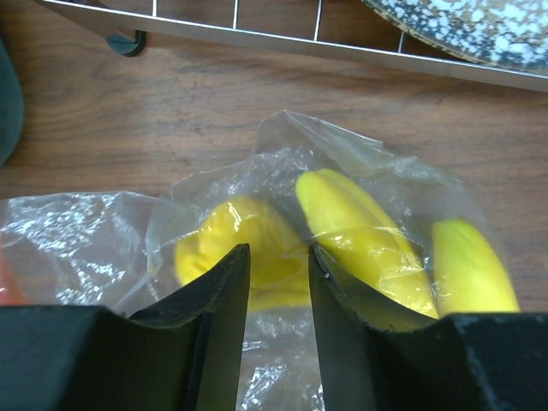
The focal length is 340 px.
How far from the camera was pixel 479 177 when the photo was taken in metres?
0.18

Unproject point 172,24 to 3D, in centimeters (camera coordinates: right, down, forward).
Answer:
(-4.3, -7.5, 13.4)

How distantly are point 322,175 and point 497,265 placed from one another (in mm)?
96

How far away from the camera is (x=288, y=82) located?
0.19 metres

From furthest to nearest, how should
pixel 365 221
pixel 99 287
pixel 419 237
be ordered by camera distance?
pixel 99 287 → pixel 419 237 → pixel 365 221

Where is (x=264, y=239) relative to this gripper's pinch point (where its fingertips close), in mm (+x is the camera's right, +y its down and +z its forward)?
(-7, -4, 18)

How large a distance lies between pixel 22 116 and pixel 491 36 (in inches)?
10.28

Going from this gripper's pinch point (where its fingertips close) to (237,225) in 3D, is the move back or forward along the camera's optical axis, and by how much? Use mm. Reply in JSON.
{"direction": "forward", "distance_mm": 21}

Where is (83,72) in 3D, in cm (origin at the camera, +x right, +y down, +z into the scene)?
(-12.6, -8.8, 21.2)

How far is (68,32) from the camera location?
0.21 m

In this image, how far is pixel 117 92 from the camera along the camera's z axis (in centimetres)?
21.1

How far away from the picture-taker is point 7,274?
9.67 inches

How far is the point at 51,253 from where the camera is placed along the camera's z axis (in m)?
0.24

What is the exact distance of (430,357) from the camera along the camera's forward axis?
38 millimetres

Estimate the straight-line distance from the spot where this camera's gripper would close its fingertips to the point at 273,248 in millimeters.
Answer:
18

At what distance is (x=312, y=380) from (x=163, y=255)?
0.402 ft

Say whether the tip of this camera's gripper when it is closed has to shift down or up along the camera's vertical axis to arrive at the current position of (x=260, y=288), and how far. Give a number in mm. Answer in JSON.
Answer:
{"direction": "down", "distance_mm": 21}

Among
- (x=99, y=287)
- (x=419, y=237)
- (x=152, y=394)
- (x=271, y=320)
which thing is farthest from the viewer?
(x=99, y=287)

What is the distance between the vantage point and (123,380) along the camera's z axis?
41mm

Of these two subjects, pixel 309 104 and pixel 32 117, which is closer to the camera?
pixel 309 104

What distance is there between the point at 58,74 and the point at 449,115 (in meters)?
0.24

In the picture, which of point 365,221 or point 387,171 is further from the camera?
point 387,171

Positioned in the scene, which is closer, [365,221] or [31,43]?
[365,221]

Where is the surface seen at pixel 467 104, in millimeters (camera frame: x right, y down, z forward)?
(99, -57, 178)

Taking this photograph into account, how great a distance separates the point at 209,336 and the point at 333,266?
5.6 cm

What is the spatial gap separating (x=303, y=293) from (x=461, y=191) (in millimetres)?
104

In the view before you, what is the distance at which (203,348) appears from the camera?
66 mm
